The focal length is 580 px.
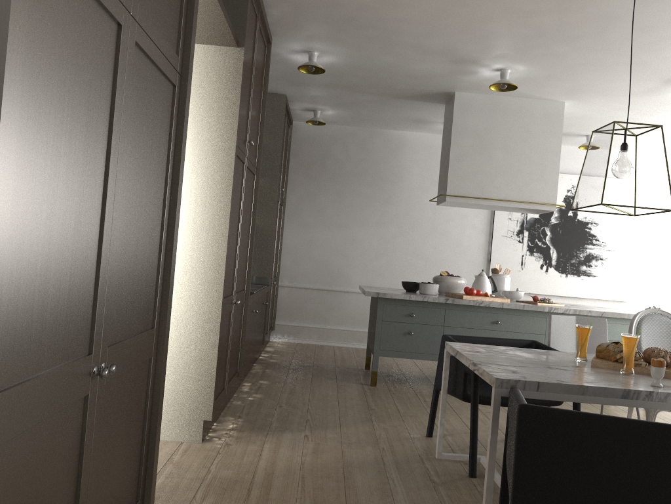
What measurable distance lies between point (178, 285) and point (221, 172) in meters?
0.59

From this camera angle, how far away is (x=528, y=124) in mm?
4722

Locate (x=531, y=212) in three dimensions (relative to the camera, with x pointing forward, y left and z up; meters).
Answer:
(5.11, -1.72, 0.34)

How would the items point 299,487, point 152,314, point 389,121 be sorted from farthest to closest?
point 389,121, point 299,487, point 152,314

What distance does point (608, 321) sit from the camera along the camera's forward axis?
445cm

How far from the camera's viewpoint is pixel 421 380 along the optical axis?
15.8 feet

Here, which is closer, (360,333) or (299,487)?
(299,487)

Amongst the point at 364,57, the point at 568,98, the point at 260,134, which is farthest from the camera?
the point at 568,98

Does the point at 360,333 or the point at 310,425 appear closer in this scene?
the point at 310,425

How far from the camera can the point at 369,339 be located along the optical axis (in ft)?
16.1

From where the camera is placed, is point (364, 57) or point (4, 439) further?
point (364, 57)

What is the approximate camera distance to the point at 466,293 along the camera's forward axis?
451 cm

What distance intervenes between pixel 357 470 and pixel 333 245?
3.80m

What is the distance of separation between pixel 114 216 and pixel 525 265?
218 inches

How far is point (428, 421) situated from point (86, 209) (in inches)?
97.9

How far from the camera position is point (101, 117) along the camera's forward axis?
4.17 feet

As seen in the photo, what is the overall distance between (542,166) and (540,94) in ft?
1.85

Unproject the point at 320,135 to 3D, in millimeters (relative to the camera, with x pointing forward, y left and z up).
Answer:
(6287, 167, 1258)

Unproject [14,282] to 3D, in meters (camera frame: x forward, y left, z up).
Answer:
(0.97, 0.54, -0.05)

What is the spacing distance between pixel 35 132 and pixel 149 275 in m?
0.77

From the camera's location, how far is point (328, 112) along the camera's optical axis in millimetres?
5766

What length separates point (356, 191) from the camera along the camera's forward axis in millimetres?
6290

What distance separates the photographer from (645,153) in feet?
20.8
